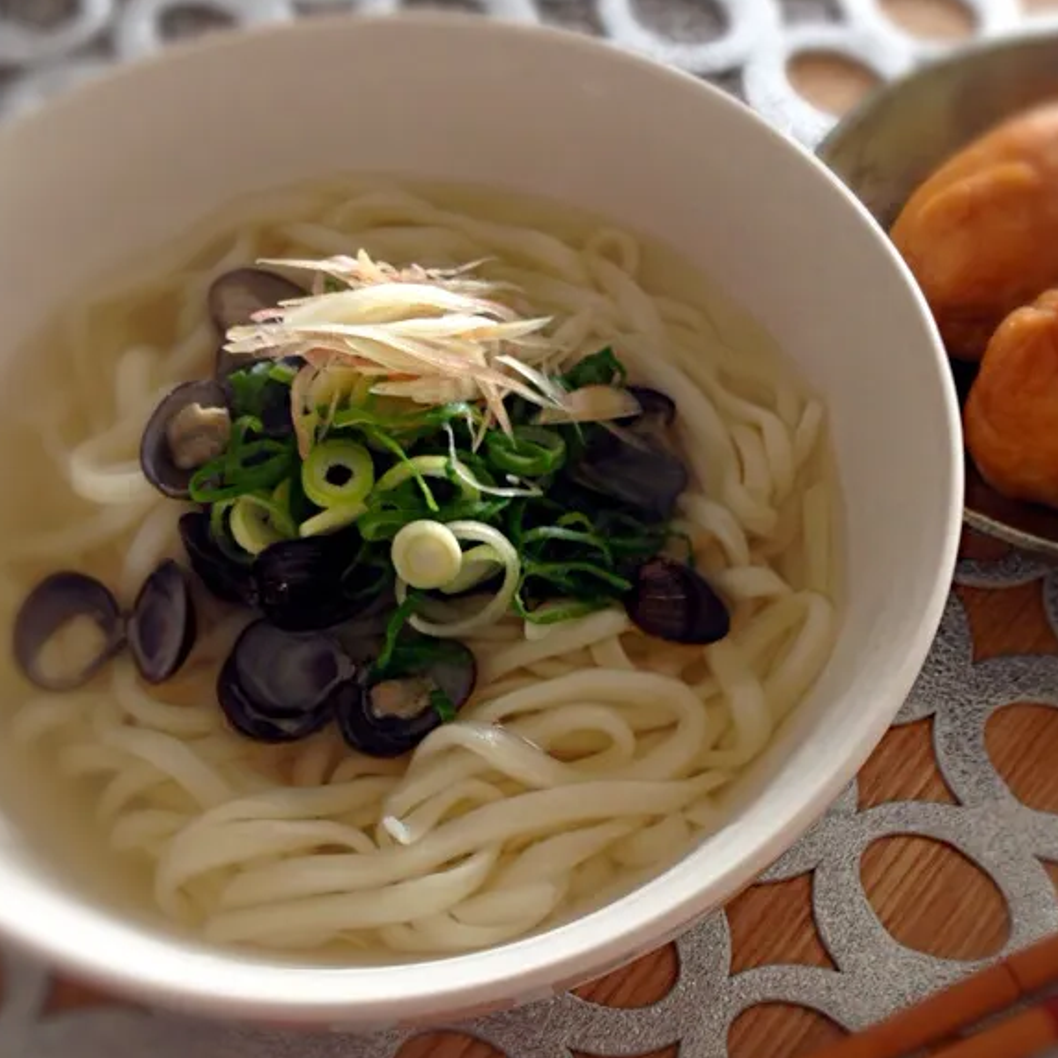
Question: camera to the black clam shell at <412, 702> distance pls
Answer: 31.3 centimeters

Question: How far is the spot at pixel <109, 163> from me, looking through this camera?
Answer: 33.3 centimeters

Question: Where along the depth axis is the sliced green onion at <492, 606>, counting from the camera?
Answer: 31.4 centimeters

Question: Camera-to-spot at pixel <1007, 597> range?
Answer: 36.0 centimeters

